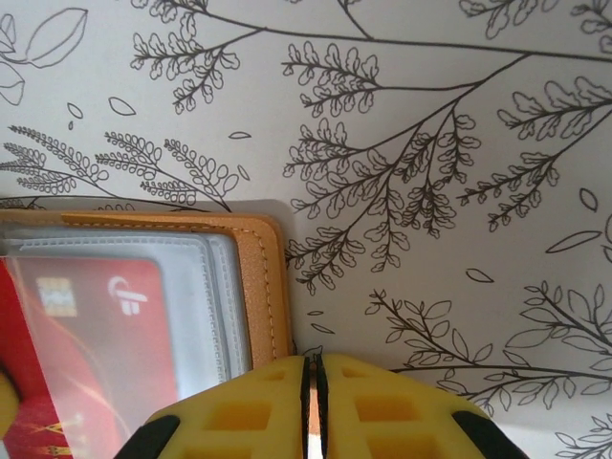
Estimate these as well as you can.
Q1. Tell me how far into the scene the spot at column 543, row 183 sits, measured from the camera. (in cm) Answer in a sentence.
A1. The depth of the spot at column 543, row 183 is 6.9 cm.

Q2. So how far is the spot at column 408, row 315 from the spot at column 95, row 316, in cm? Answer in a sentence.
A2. From the spot at column 408, row 315 to the spot at column 95, row 316 it is 7.9 cm.

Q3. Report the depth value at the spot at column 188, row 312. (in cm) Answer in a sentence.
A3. Measured from the camera, the spot at column 188, row 312 is 9.0 cm away.

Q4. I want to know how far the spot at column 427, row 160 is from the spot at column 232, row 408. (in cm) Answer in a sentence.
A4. The distance of the spot at column 427, row 160 from the spot at column 232, row 408 is about 6.1 cm.

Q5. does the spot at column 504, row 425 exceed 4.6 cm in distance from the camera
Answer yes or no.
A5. yes

